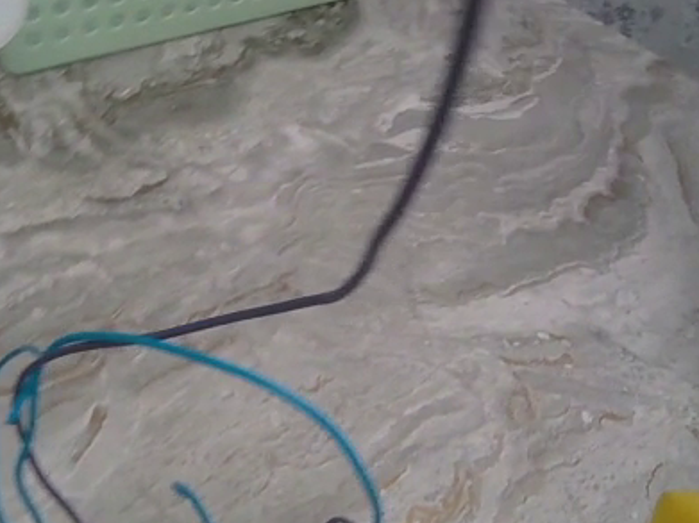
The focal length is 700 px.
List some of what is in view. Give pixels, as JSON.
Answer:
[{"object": "purple cable", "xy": [429, 143]}, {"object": "blue cable", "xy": [322, 429]}]

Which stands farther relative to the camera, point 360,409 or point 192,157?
point 192,157

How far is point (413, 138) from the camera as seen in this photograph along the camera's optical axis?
1.298ft

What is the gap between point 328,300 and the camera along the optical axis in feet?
1.024

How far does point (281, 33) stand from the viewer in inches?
16.66

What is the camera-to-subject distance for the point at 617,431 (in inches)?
12.29

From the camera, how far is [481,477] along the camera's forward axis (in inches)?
11.03

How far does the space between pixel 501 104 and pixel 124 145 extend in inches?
9.02

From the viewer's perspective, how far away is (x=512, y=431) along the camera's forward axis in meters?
0.297

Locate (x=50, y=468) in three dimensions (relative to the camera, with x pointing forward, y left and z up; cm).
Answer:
(23.5, 10.4, -7.3)

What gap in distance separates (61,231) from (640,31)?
49.9 cm

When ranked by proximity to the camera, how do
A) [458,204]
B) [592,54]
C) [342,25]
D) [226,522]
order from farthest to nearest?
[592,54], [342,25], [458,204], [226,522]

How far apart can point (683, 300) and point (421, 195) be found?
14.4 centimetres

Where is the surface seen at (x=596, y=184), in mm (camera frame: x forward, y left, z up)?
(413, -140, 44)

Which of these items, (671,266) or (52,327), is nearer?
(52,327)

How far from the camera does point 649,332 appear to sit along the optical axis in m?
0.353

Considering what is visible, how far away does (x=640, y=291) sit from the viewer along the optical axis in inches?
14.52

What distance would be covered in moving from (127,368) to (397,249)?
141mm
